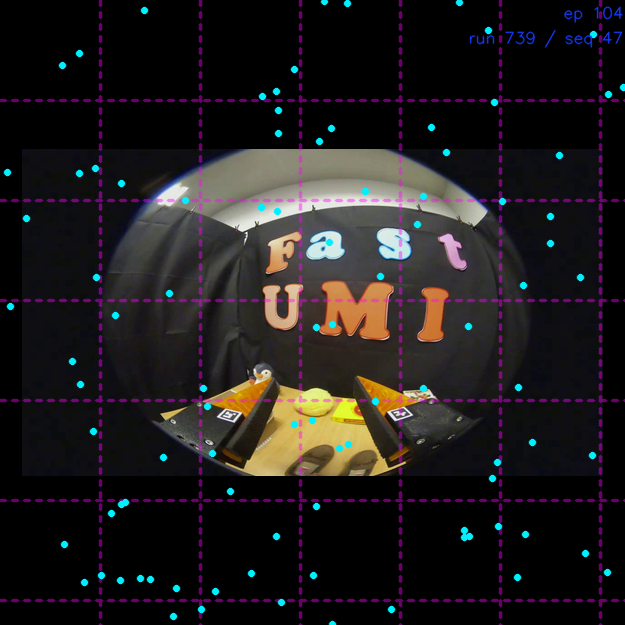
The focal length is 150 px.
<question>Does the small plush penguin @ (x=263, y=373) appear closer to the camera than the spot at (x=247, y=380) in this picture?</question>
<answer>Yep.</answer>
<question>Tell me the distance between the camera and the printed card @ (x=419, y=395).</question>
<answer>Around 50.3 centimeters.</answer>
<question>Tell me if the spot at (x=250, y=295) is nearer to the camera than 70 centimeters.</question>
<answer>Nope.</answer>
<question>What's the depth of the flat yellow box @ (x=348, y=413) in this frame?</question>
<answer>Around 51.5 centimeters.</answer>
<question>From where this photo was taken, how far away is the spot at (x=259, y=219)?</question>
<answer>Around 117.0 centimeters.</answer>
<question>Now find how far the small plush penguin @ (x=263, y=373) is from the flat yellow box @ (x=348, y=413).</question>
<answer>Around 46.2 centimeters.</answer>
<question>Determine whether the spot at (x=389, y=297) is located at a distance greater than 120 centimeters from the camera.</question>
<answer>Nope.</answer>
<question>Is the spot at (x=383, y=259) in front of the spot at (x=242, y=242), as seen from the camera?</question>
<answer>Yep.</answer>
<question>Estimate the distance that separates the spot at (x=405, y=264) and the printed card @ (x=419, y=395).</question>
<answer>Around 77.7 centimeters.</answer>
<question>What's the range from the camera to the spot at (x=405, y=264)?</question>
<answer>Around 65.5 centimeters.</answer>
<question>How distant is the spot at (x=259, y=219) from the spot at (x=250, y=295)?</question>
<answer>Around 99.7 centimeters.</answer>
